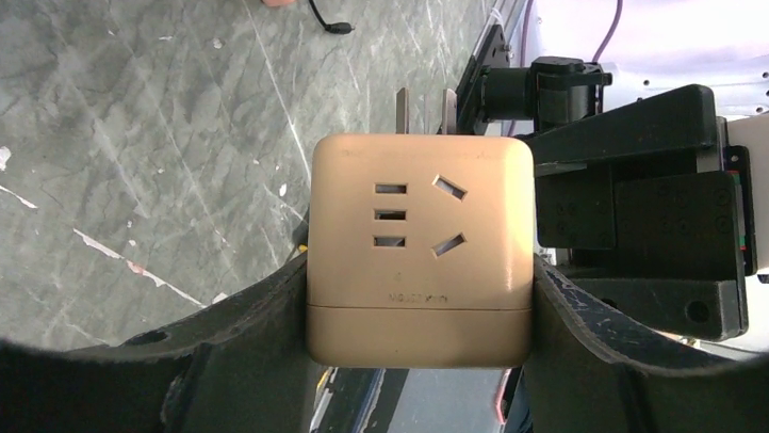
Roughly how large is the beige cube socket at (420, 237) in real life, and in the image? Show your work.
True span ~ 5.6 cm
Opposite edges: (418, 367), (423, 135)
Span in the image = sqrt((423 - 418)**2 + (367 - 135)**2) = 232 px
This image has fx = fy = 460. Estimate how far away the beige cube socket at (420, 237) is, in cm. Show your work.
Distance = focal length * true span / span in the image = 460 * 5.6 / 232 = 11.1 cm
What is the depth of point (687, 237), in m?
0.177
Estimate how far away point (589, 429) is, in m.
0.077
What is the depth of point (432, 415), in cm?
53.5
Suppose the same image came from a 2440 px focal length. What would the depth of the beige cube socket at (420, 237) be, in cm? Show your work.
Distance = focal length * true span / span in the image = 2440 * 5.6 / 232 = 58.9 cm
